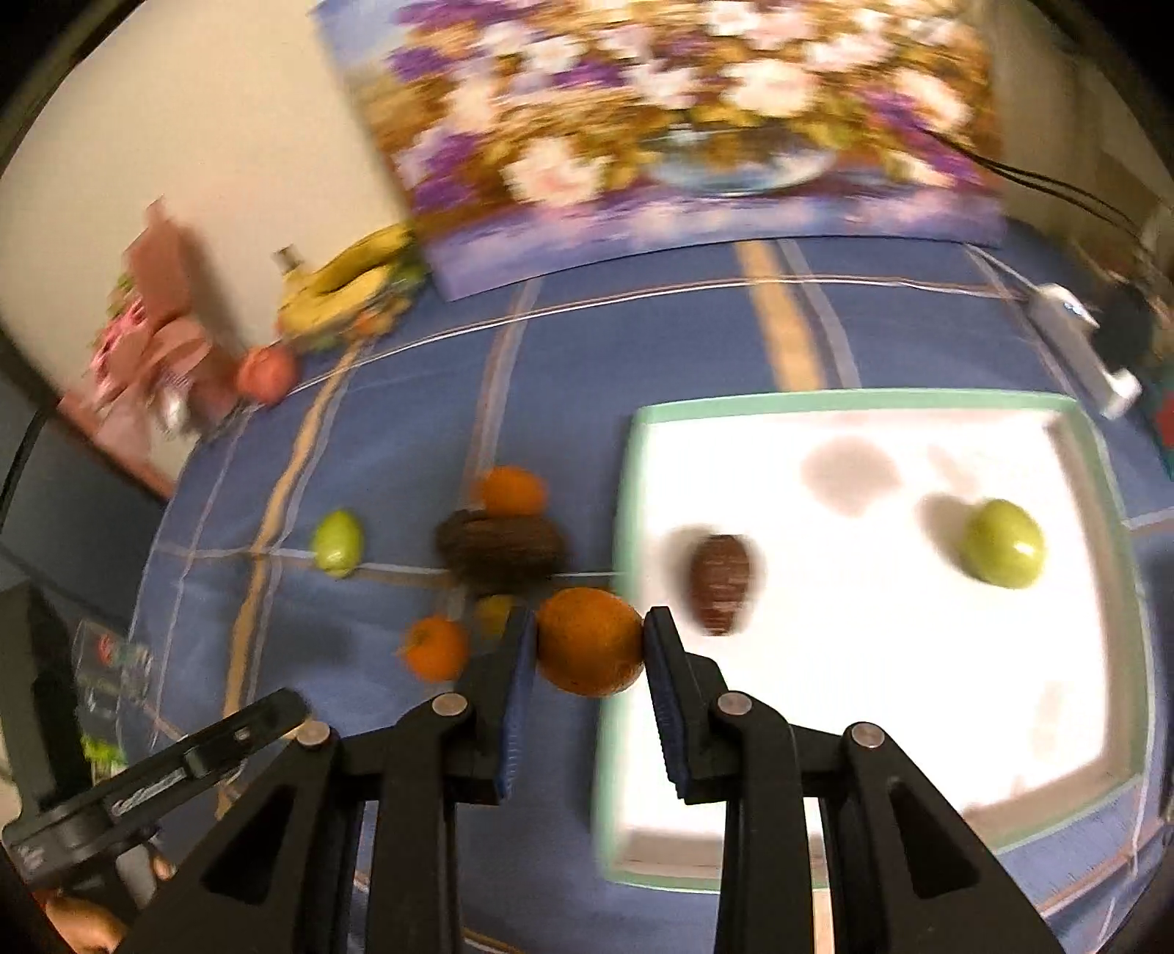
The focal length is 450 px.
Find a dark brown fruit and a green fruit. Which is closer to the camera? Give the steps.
Dark brown fruit: pixel (719, 564), depth ≈ 17.7 cm
Green fruit: pixel (340, 534), depth ≈ 26.5 cm
Comparison: 17.7 < 26.5
Closer to the camera: dark brown fruit
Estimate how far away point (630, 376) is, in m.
0.278
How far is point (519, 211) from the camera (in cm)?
33.3
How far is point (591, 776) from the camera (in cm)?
17.7
